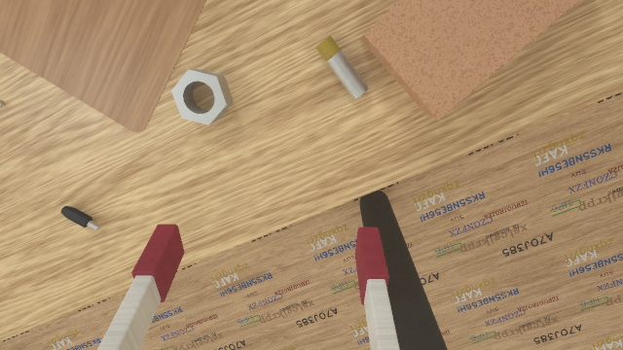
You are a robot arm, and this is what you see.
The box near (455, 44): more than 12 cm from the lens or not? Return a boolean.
True
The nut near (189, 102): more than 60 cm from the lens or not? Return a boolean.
False
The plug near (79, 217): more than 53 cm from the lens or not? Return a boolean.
False
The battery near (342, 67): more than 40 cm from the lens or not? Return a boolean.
False
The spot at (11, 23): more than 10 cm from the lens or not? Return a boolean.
True
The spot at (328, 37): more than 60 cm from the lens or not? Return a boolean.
False
